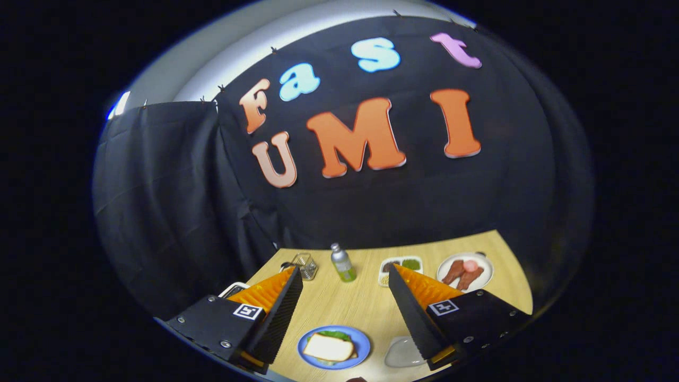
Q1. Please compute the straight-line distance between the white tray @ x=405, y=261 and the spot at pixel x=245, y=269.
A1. Approx. 1.086 metres.

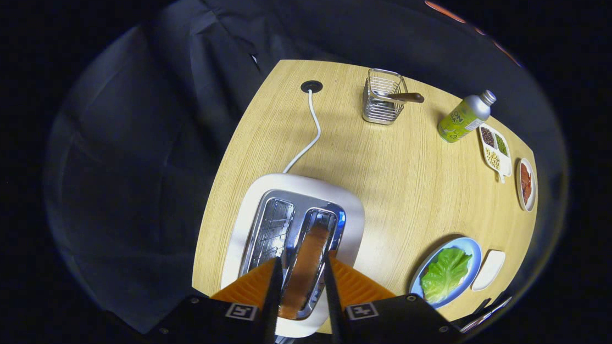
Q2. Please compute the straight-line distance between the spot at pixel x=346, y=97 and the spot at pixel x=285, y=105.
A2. Approx. 0.153 metres.

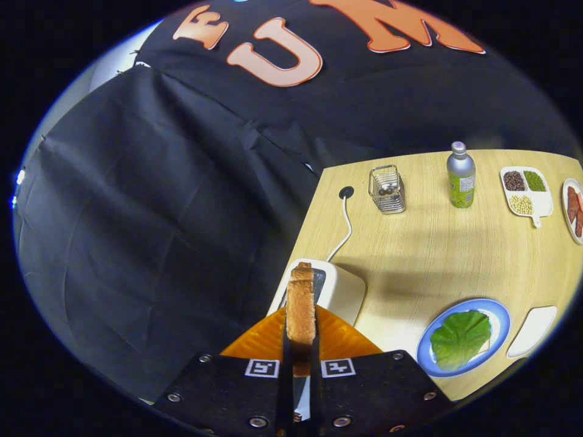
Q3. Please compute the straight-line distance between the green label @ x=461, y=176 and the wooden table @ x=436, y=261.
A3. Approx. 0.214 metres.

